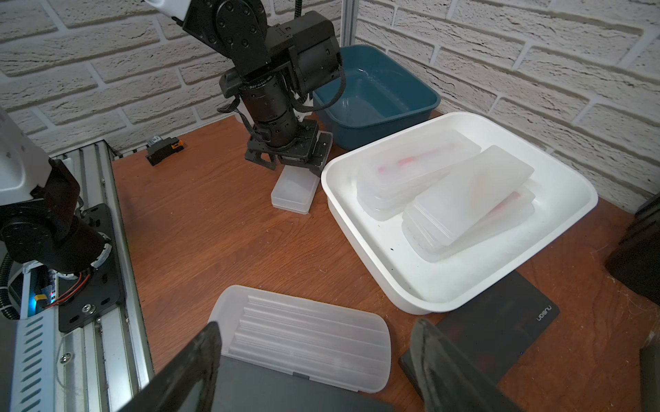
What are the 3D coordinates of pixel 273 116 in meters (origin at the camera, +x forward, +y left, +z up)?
(0.296, 0.057, 0.102)

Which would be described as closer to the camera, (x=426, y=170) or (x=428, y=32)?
(x=426, y=170)

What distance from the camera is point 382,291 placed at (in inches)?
12.53

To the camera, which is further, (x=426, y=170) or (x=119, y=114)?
(x=119, y=114)

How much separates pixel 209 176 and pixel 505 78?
0.632 m

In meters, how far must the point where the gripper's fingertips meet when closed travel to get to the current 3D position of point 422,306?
0.186

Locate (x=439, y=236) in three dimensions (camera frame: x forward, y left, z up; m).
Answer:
(0.300, -0.158, -0.042)

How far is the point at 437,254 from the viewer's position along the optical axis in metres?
0.325

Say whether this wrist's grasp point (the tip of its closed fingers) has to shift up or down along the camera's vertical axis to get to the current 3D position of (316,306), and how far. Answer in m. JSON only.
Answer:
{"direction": "down", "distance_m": 0.072}

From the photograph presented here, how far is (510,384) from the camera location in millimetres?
253

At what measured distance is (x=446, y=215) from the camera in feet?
0.979

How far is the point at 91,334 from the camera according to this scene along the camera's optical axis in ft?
0.955

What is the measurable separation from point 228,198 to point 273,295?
0.203m

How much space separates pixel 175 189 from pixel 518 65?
0.701 m

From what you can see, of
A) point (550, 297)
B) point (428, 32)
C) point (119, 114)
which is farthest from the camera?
point (428, 32)

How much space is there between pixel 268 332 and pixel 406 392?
0.164 meters

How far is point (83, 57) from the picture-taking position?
0.437 m

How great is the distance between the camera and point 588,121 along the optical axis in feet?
1.327

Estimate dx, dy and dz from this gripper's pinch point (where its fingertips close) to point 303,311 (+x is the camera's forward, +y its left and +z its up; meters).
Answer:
(0.192, 0.019, -0.076)

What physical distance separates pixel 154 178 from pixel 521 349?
0.618 metres

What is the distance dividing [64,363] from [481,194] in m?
0.561

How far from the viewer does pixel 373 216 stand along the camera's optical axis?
38.5cm

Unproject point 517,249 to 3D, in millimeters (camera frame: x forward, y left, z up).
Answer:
(340, -294, -64)

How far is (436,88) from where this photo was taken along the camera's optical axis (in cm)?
59.9

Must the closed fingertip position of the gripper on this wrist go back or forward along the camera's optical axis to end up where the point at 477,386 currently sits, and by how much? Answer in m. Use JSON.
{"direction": "back", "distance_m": 0.029}

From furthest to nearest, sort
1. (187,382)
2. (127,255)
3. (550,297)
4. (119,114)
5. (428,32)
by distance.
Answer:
(428,32)
(119,114)
(127,255)
(550,297)
(187,382)

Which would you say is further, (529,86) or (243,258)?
(529,86)
